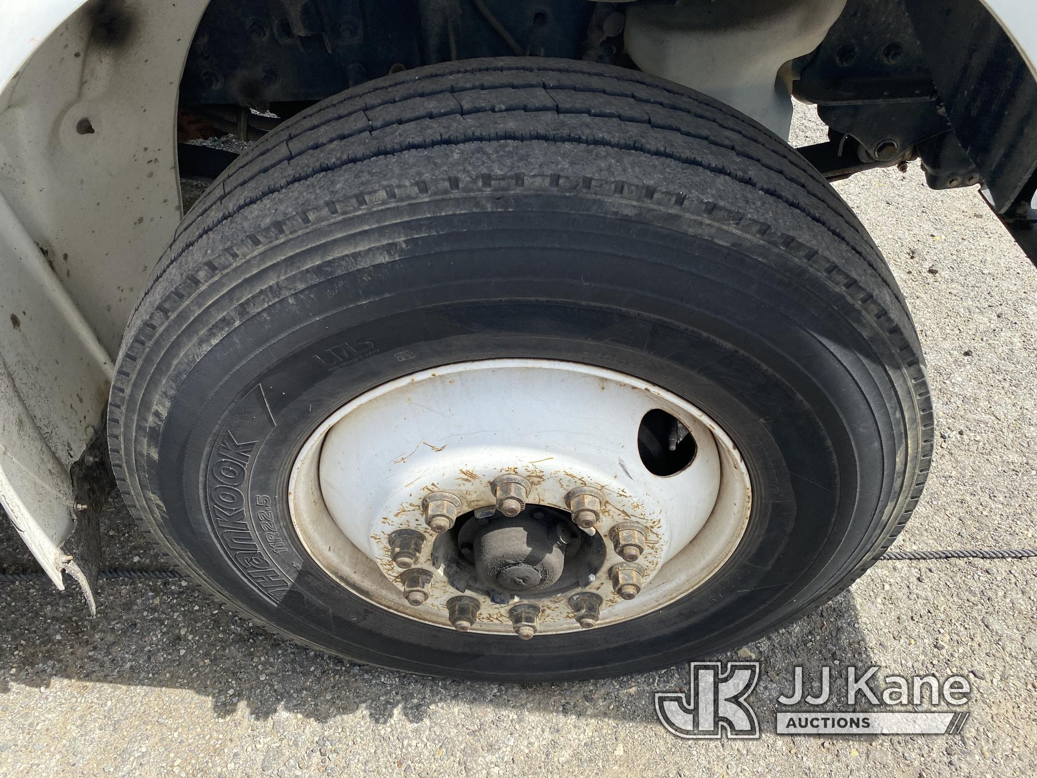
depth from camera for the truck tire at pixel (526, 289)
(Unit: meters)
Depth: 1.43 m.
